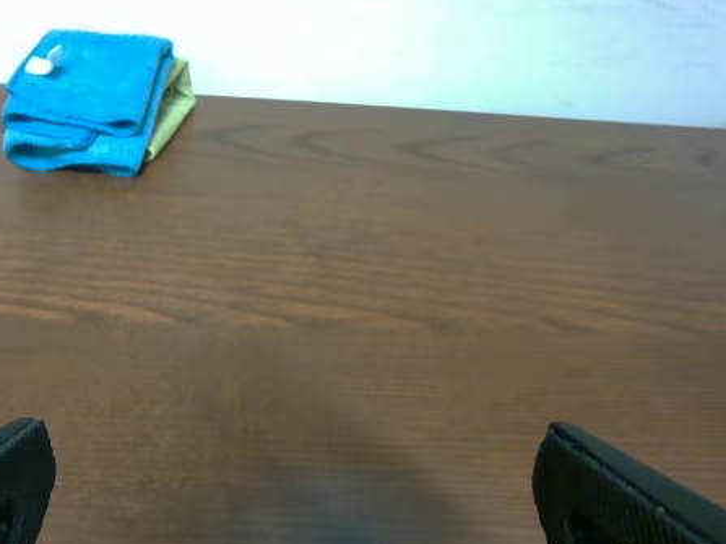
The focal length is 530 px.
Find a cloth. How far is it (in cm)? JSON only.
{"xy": [82, 116], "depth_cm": 43.2}
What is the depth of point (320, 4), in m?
0.56
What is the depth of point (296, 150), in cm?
51.4
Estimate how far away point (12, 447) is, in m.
0.08
